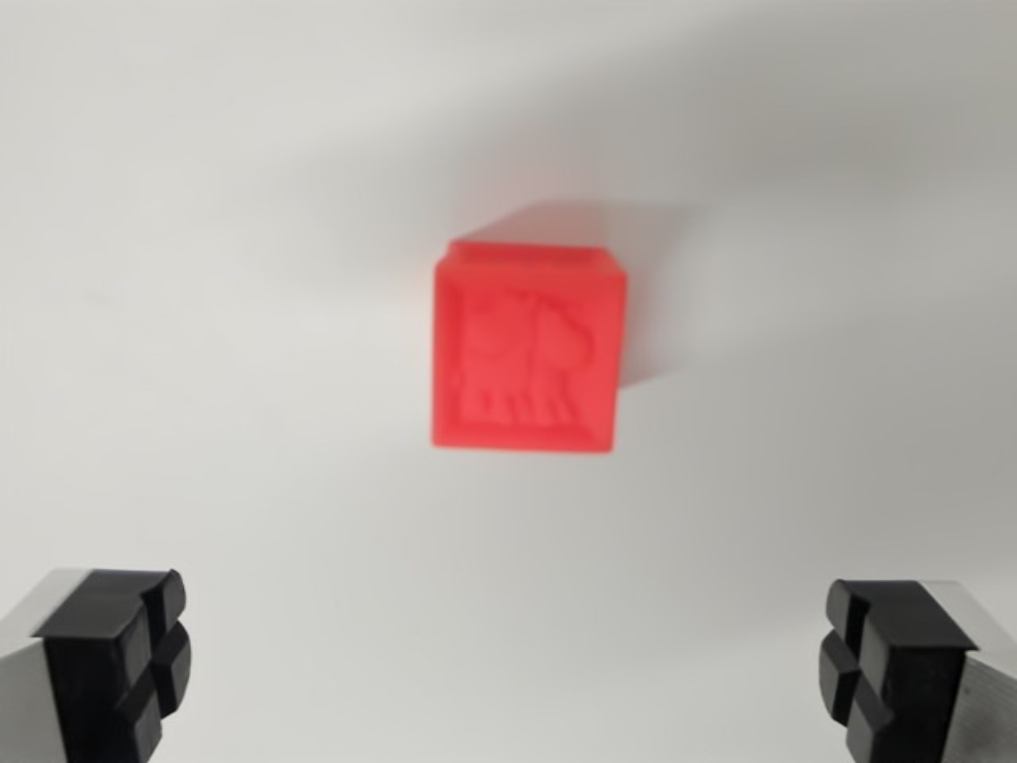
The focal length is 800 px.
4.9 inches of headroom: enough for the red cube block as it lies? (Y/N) Y
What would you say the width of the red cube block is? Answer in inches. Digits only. 2.1
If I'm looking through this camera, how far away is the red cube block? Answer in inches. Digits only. 9.0
